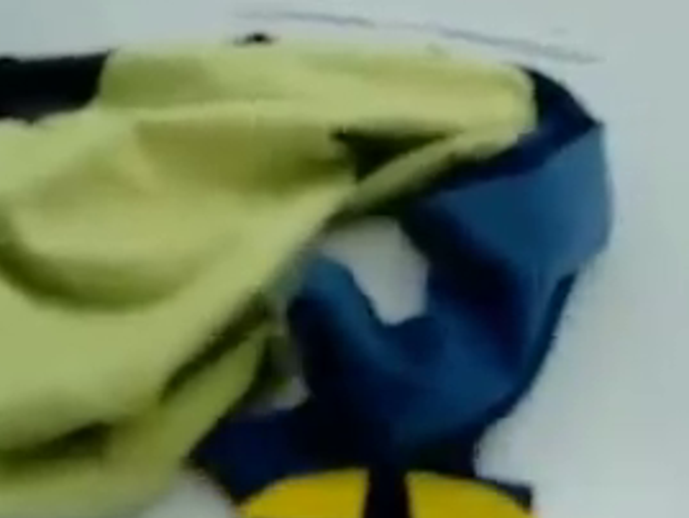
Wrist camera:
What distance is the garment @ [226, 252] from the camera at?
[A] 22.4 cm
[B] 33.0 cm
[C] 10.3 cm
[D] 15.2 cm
D
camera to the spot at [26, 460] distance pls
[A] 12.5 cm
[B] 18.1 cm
A
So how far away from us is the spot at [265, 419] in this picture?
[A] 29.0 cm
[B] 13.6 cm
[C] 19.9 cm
B
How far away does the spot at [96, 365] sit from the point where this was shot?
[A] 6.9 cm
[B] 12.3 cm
B
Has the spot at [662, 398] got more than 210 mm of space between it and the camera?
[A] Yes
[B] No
B
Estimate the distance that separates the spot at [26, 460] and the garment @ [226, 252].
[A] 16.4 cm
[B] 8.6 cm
B
